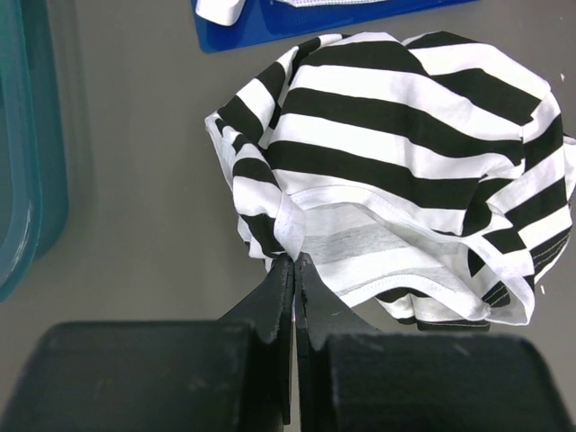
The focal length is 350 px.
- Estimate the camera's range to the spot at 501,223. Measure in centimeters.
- 24 centimeters.
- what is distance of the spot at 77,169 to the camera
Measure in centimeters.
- 29 centimeters.
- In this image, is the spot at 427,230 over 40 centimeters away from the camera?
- Nope.
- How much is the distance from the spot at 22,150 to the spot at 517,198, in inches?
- 14 inches.
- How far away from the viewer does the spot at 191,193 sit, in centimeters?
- 30 centimeters.
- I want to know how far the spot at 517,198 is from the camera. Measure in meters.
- 0.29 meters.
